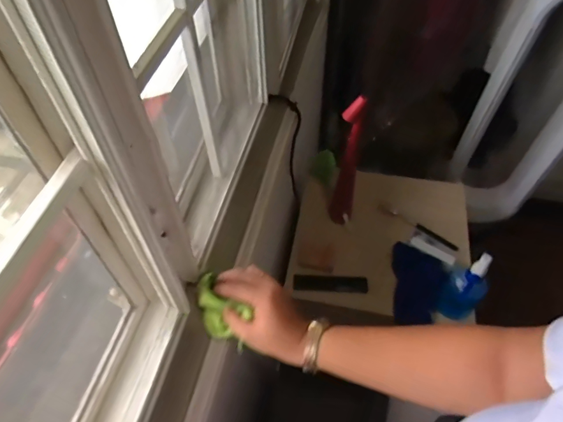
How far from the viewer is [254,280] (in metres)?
0.472

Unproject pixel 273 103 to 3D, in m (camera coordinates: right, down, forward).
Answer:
(-0.015, -0.196, 0.748)

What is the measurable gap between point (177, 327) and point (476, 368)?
0.311 metres

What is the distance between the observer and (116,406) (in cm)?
42.3

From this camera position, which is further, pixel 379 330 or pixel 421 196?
pixel 421 196

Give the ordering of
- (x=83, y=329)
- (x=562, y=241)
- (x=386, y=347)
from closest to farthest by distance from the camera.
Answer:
(x=386, y=347) < (x=83, y=329) < (x=562, y=241)

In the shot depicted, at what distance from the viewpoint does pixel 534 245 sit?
164.6 centimetres

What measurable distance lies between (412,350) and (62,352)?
421mm

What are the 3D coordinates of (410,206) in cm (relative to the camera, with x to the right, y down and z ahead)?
(31.6, -1.2, 103.4)

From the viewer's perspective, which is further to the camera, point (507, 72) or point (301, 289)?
point (507, 72)

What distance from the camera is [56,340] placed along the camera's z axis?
1.705ft

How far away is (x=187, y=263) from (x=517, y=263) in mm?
1589

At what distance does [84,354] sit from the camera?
495 millimetres

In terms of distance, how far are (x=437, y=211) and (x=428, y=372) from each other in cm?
67.8

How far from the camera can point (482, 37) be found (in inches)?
59.47

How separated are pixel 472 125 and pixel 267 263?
31.91 inches

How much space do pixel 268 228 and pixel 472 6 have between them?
3.463 ft

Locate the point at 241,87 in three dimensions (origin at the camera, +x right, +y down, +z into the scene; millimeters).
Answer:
(-70, -213, 702)

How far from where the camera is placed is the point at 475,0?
1.344 meters

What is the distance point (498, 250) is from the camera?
1666mm

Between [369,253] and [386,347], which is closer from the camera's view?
[386,347]

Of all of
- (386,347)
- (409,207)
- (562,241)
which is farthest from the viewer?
(562,241)

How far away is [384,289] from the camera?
0.919 metres
